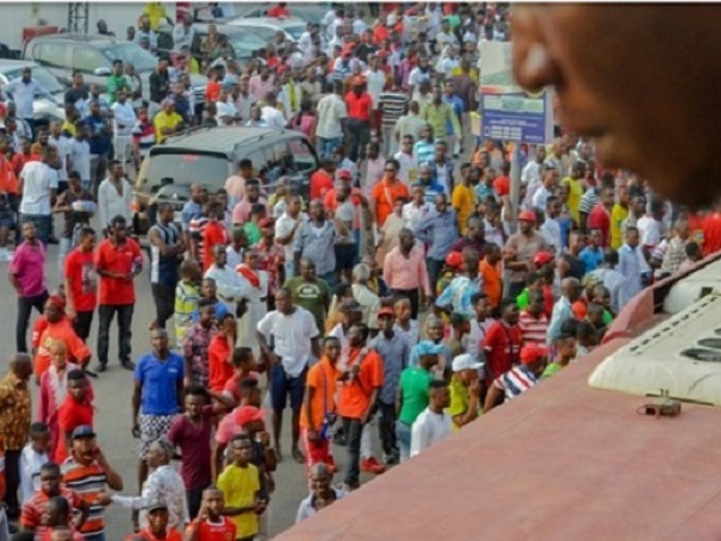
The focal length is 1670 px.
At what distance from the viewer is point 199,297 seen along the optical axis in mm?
14468

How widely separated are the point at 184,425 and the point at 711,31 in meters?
10.5

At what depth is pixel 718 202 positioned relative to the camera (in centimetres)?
103

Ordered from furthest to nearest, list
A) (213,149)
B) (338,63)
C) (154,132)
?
(338,63) → (154,132) → (213,149)

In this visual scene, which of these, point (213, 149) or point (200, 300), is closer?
point (200, 300)

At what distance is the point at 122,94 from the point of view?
81.2 ft

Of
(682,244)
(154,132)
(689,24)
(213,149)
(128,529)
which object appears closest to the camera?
(689,24)

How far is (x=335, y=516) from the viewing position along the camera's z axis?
581cm

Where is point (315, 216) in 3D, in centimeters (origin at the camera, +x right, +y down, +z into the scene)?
(-45, -54, 1666)

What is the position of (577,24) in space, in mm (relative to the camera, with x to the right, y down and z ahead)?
(121, -137, 930)

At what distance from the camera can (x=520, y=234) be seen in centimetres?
1669

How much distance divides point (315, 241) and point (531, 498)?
10.8m

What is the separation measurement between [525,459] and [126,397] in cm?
908

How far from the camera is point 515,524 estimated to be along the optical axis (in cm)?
554

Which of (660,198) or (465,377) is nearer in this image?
(660,198)

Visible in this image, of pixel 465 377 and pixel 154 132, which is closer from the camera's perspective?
pixel 465 377

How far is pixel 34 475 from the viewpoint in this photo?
1060 centimetres

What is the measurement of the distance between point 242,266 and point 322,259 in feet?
5.18

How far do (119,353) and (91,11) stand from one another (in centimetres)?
1961

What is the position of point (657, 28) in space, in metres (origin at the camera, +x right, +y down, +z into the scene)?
(0.16, -0.13, 0.92)

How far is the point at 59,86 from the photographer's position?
86.8 feet

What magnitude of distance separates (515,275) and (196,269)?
11.2 feet

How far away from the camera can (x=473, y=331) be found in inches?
540
